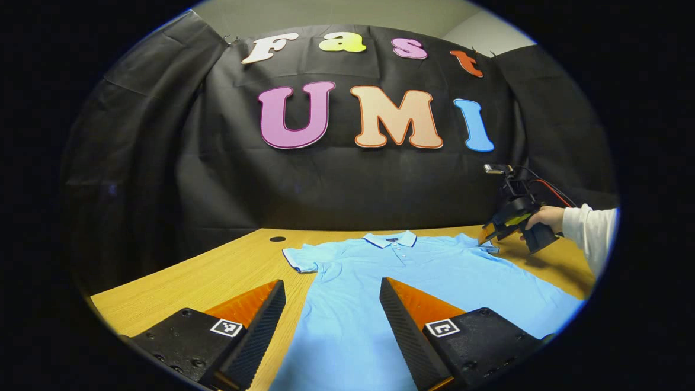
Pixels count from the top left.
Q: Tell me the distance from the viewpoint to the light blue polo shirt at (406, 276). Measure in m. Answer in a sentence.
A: The light blue polo shirt at (406, 276) is at a depth of 0.286 metres.
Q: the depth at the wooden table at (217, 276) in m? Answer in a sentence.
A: From the viewpoint of this photo, the wooden table at (217, 276) is 0.259 metres away.
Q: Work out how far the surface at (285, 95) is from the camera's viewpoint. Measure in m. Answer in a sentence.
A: The image puts the surface at (285, 95) at a depth of 0.635 metres.
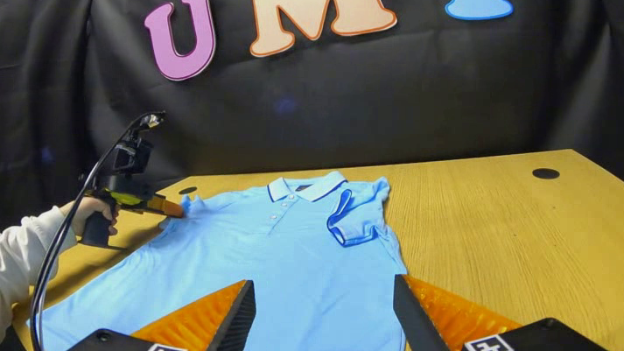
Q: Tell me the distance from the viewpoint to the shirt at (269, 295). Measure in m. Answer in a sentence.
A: The shirt at (269, 295) is at a depth of 0.273 metres.
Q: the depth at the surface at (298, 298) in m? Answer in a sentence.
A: From the viewpoint of this photo, the surface at (298, 298) is 0.263 metres away.
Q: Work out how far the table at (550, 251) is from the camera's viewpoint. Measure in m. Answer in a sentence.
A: The image puts the table at (550, 251) at a depth of 0.216 metres.
